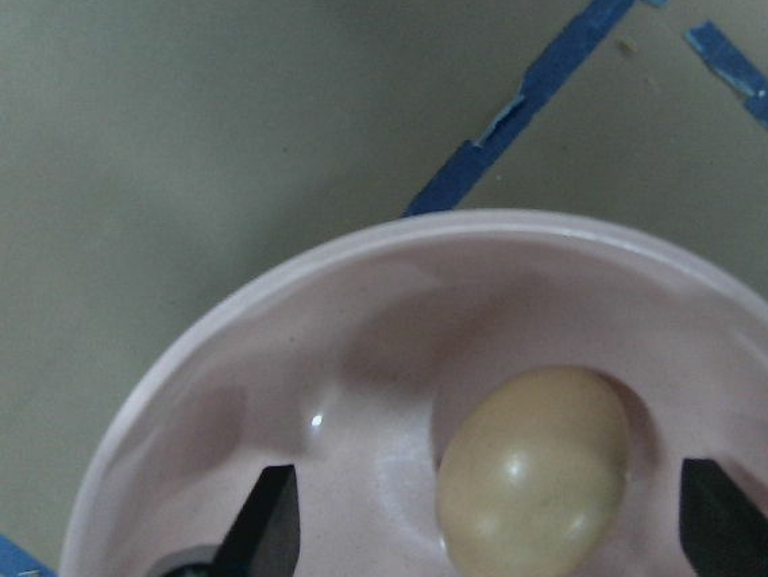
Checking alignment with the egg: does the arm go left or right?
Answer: right
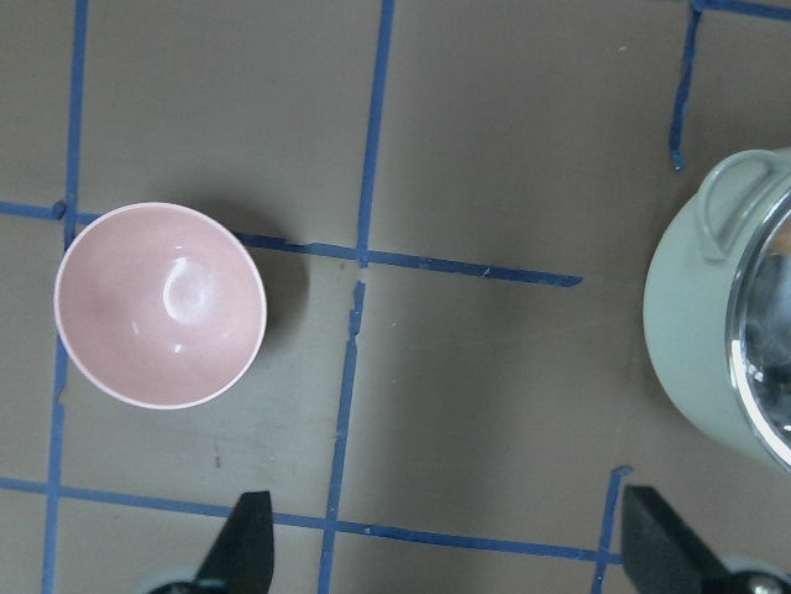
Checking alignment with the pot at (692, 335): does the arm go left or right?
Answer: right
